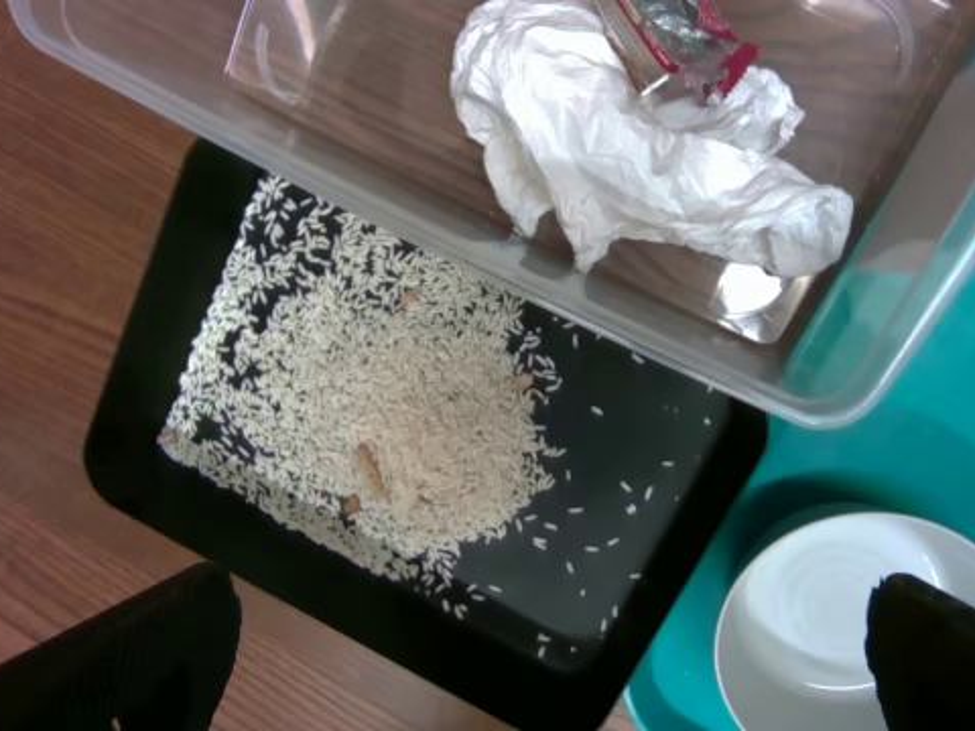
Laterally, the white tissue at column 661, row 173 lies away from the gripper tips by 3.8 centimetres to the right.
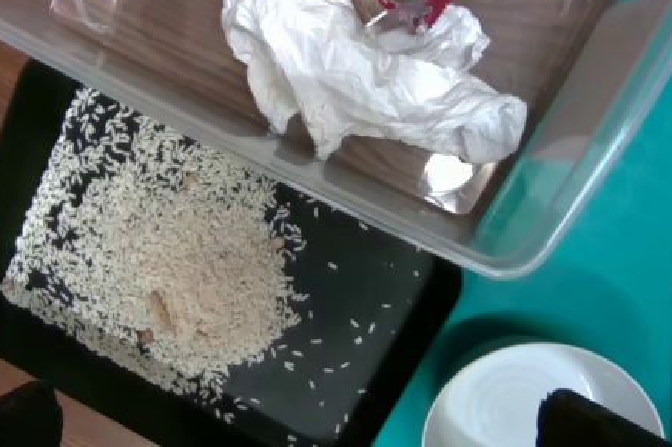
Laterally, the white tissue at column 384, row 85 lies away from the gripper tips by 3.9 centimetres to the right.
